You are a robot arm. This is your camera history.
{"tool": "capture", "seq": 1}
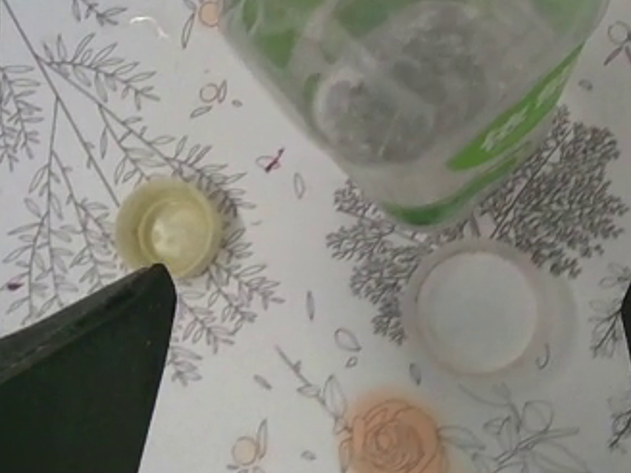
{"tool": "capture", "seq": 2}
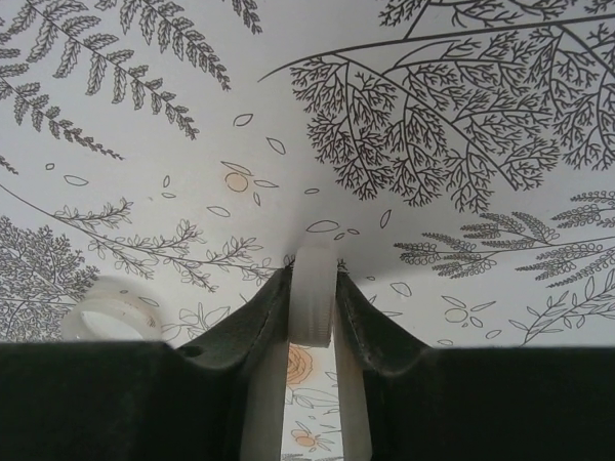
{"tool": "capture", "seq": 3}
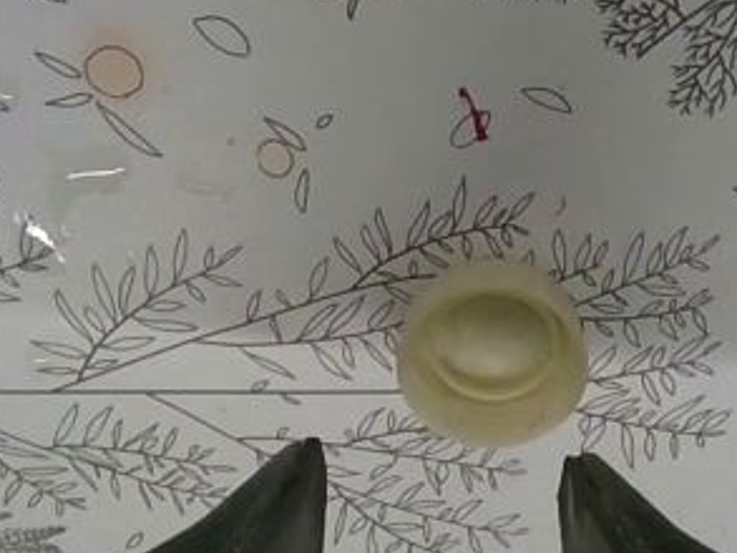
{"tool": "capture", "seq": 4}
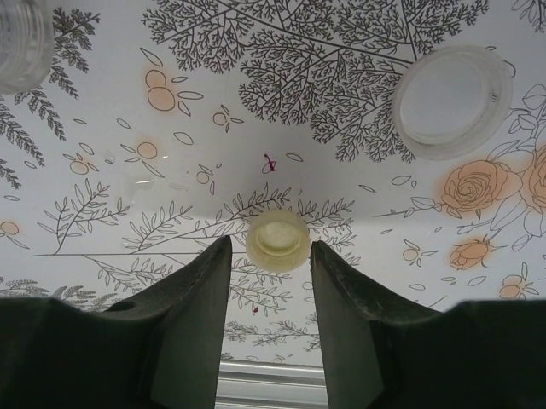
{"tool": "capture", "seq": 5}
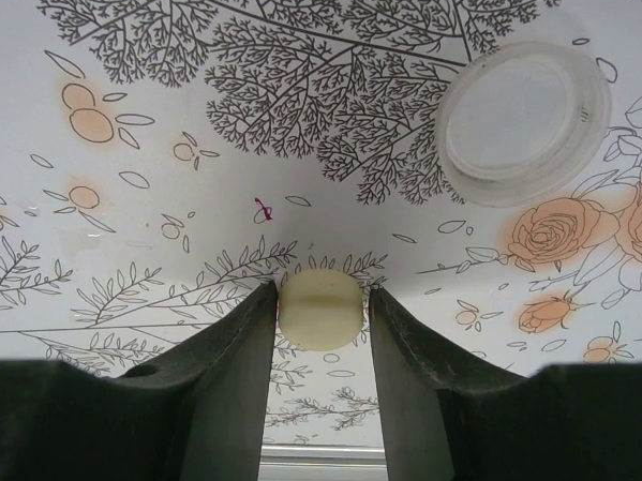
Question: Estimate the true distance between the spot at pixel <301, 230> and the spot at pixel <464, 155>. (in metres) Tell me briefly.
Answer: Roughly 0.054 meters.

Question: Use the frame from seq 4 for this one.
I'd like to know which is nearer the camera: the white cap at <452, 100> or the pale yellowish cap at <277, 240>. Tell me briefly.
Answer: The white cap, by the look of it.

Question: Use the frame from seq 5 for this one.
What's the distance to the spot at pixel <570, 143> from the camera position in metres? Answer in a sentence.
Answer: Its depth is about 0.117 meters.

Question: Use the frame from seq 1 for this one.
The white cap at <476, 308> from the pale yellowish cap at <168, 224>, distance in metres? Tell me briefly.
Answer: Around 0.098 meters, point to point.

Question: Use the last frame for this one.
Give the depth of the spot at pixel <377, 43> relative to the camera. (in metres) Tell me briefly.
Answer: Close to 0.102 meters.

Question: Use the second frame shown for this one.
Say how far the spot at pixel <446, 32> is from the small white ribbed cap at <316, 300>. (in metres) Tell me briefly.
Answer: Close to 0.088 meters.

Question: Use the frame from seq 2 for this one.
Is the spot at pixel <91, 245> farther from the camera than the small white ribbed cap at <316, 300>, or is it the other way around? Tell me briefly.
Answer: the spot at pixel <91, 245>

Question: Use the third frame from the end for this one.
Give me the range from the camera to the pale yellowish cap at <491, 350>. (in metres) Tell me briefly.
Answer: 0.164 meters, roughly.

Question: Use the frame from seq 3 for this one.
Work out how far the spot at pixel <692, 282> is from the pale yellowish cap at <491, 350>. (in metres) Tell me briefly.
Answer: roughly 0.035 meters

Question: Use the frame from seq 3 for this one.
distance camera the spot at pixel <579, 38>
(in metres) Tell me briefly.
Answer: Approximately 0.143 meters.

